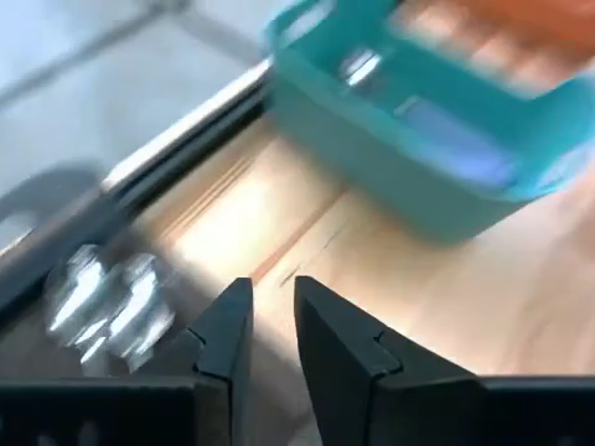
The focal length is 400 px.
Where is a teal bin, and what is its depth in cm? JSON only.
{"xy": [544, 129], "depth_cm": 28.4}
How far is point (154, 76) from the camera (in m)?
1.52
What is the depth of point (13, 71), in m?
1.57
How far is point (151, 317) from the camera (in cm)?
23.8
